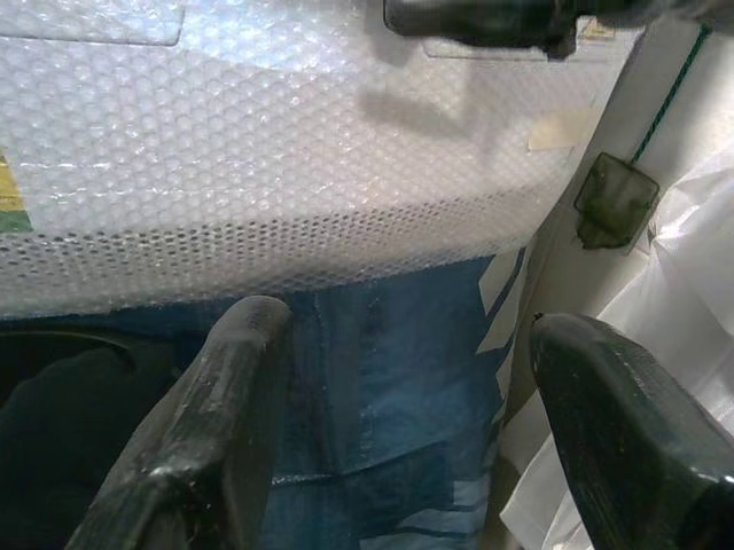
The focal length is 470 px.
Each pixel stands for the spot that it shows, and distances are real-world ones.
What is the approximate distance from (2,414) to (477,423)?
1.426 ft

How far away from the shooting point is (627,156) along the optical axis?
19.35 inches

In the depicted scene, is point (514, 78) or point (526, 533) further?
point (526, 533)

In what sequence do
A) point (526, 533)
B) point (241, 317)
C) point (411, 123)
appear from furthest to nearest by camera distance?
point (526, 533), point (411, 123), point (241, 317)

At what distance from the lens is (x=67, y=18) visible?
0.701 ft

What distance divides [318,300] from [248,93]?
180mm

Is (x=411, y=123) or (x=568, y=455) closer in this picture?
(x=568, y=455)

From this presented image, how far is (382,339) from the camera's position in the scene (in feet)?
1.46

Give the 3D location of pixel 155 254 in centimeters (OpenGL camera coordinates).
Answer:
(-14.0, 1.2, -30.3)

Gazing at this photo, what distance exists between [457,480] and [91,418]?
0.42 m

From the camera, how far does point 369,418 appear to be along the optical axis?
0.47 meters

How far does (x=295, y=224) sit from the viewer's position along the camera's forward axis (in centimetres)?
32.8

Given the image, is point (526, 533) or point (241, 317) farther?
point (526, 533)

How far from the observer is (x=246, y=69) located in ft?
0.84

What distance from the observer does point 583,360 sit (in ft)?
0.25

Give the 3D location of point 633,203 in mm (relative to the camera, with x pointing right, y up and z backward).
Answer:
(289, 76, -493)

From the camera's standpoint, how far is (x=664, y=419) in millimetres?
62

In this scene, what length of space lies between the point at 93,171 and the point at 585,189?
502 mm

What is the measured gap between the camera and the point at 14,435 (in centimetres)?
21.2

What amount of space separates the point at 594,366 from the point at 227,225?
0.27 m

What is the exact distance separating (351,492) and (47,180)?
1.362 ft

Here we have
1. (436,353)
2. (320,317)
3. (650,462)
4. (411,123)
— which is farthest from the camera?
(436,353)

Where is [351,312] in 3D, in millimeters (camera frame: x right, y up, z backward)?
(-14, -35, -413)
